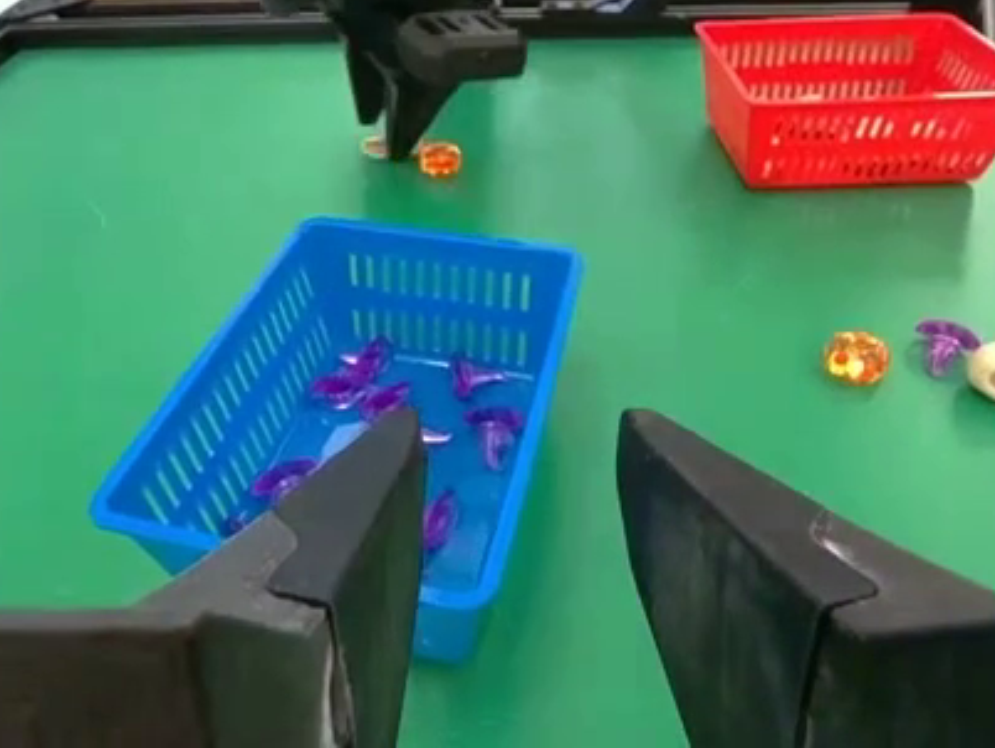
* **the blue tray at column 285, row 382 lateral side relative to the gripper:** Left
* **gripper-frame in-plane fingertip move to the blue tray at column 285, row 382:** Left 7 cm, down 7 cm
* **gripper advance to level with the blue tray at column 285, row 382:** 18 cm
